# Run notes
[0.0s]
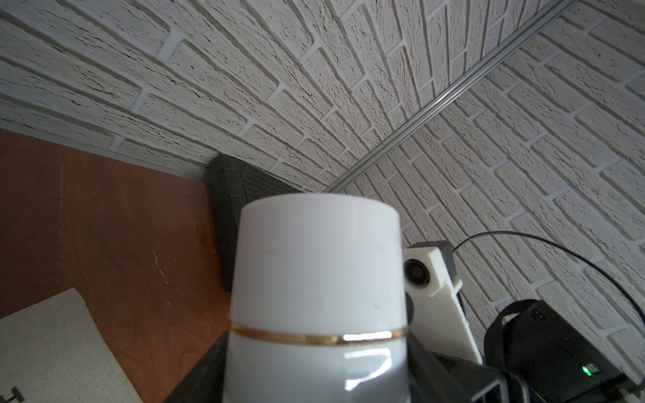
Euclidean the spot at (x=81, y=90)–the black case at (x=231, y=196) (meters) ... 0.238
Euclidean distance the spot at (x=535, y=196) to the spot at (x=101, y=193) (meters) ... 0.898
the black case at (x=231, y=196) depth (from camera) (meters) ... 0.419
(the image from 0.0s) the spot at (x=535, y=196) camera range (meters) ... 0.573
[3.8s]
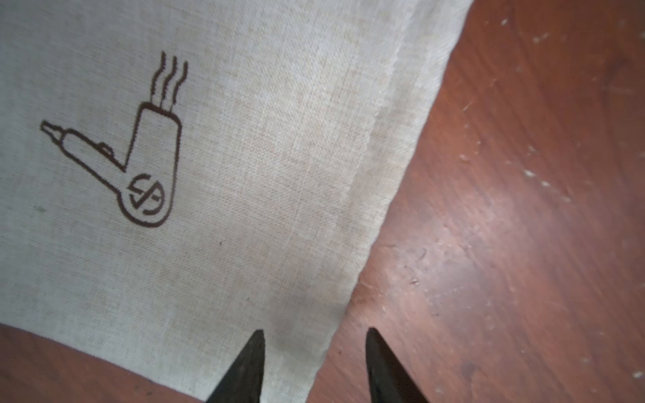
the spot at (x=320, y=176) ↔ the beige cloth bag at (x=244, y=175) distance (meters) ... 0.035
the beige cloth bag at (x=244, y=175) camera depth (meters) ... 0.103
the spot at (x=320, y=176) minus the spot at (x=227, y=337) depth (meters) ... -0.023
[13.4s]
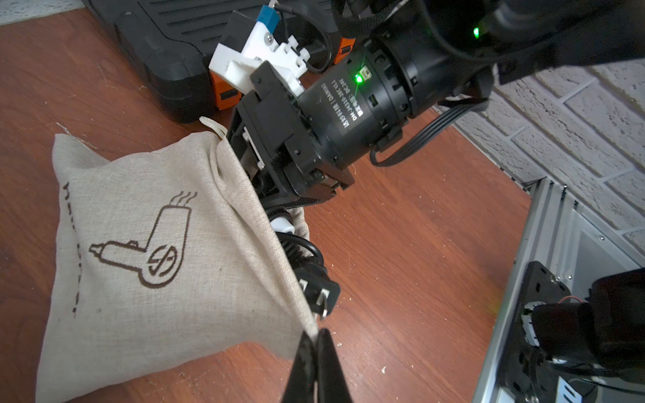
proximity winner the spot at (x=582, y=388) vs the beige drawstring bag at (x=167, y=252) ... beige drawstring bag at (x=167, y=252)
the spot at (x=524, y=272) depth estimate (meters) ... 0.358
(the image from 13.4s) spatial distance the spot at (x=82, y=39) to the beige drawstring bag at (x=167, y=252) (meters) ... 0.359
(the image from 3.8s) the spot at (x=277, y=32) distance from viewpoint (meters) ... 0.089
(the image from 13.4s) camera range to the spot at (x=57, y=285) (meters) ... 0.175
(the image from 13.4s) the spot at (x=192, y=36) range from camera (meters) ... 0.255
